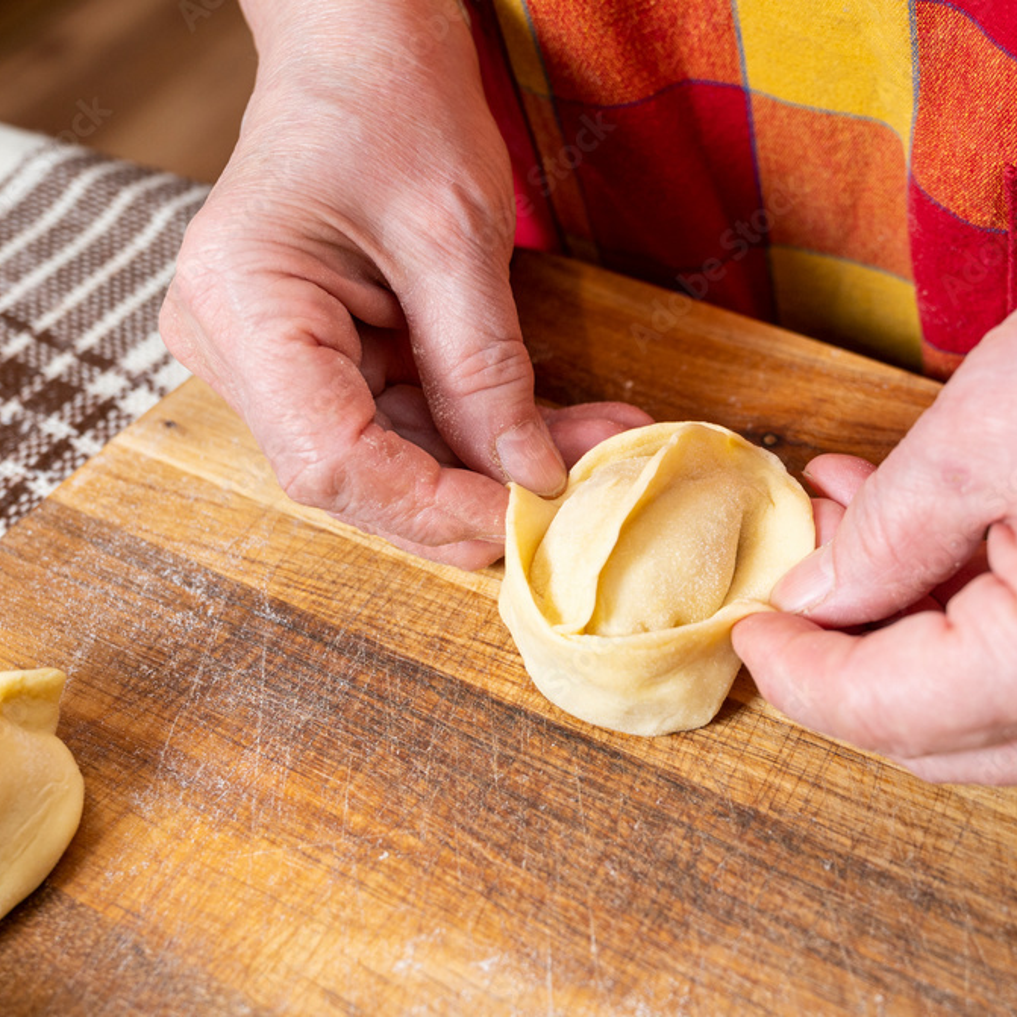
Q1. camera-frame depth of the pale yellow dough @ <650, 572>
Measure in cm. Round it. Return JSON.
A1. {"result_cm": 28}

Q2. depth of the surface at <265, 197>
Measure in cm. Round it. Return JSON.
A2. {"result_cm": 29}

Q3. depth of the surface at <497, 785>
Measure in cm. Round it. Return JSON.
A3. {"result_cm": 28}

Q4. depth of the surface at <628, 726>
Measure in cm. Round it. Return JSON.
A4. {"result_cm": 28}

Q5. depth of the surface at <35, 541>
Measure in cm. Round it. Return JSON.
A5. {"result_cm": 32}

